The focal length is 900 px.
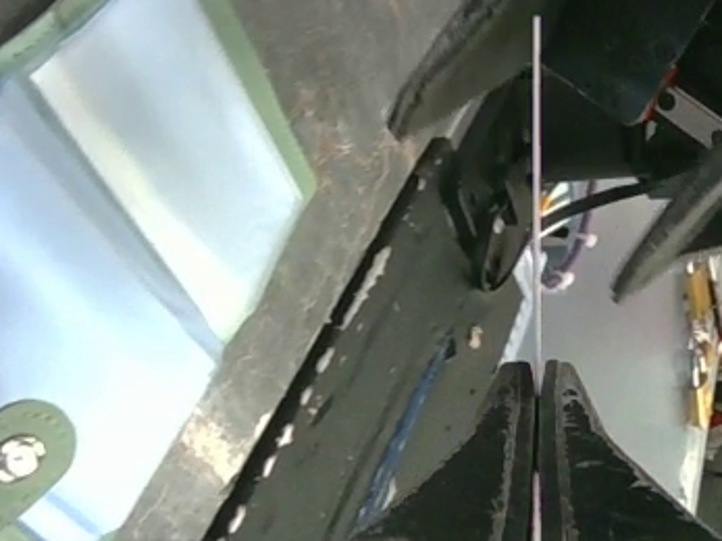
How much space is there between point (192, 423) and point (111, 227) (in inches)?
2.62

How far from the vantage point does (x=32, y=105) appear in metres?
0.22

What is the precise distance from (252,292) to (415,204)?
12.4cm

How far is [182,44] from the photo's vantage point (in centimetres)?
26.4

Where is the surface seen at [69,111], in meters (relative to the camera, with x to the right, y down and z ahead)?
(-0.068, -0.038, 0.233)

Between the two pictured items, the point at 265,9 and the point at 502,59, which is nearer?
the point at 502,59

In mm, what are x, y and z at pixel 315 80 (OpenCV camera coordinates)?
(-15, -69, 334)

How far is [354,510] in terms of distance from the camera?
34.8 centimetres

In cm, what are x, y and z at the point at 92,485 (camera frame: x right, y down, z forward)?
(-6.3, 5.3, 23.7)

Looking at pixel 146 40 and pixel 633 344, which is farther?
pixel 633 344

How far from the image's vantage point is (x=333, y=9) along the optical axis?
1.134 feet

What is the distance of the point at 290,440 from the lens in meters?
0.32

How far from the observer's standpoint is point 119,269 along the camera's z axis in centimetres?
24.4

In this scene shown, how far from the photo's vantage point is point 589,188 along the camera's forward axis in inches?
22.44

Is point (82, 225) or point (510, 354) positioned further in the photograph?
point (510, 354)

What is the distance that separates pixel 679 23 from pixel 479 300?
217 millimetres

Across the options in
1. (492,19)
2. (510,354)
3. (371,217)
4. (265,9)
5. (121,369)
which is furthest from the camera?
(510,354)

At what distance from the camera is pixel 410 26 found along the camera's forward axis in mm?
396

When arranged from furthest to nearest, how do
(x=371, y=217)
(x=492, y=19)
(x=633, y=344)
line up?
1. (x=633, y=344)
2. (x=371, y=217)
3. (x=492, y=19)

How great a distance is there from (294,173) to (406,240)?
8.1 cm

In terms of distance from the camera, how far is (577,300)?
564 mm

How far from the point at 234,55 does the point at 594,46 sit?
0.11 metres
